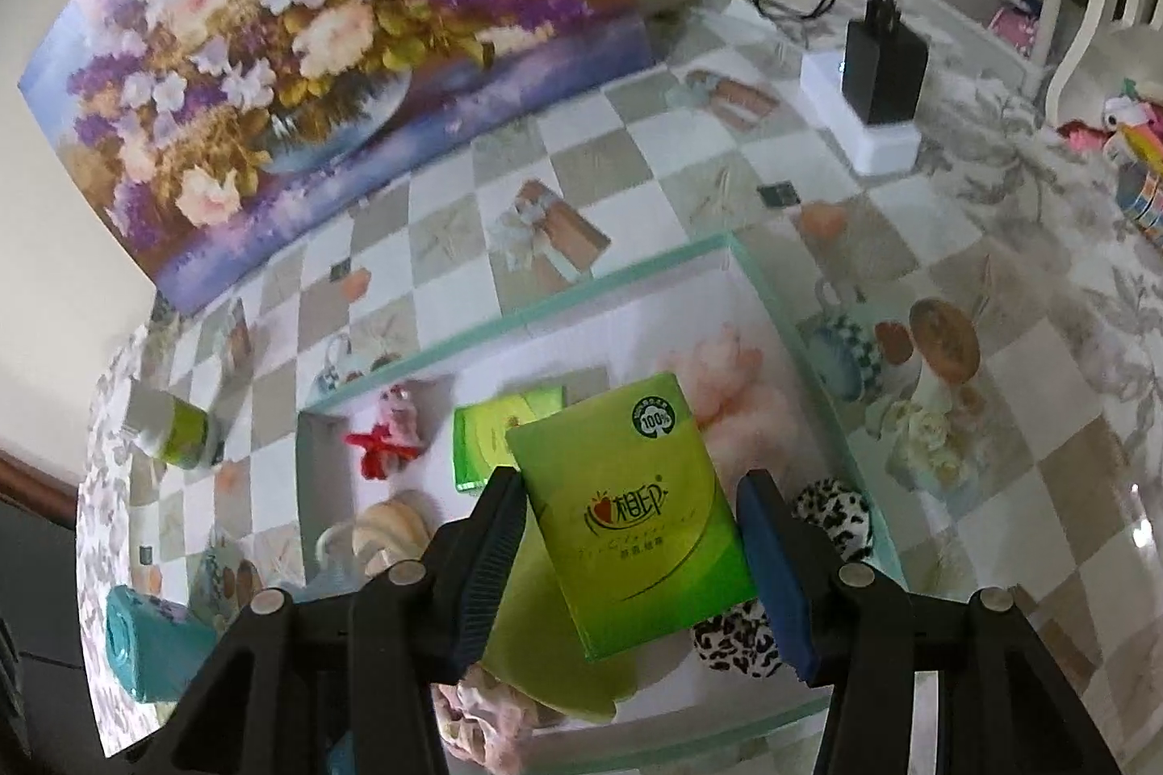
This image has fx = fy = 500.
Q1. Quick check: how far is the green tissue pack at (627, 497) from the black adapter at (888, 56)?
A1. 28 cm

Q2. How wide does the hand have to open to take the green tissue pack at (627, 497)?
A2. 4 cm

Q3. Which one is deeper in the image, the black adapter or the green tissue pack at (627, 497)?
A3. the black adapter

